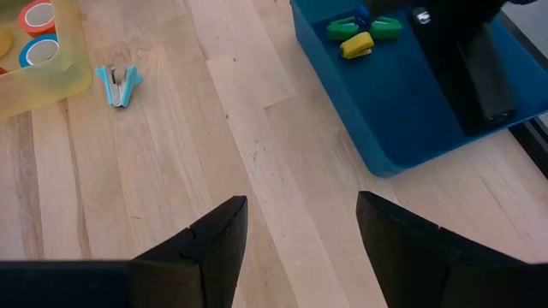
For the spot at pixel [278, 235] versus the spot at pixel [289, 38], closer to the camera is the spot at pixel [278, 235].
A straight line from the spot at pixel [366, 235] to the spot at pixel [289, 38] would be 0.34 m long.
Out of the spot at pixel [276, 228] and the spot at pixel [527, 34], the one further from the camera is the spot at pixel [527, 34].
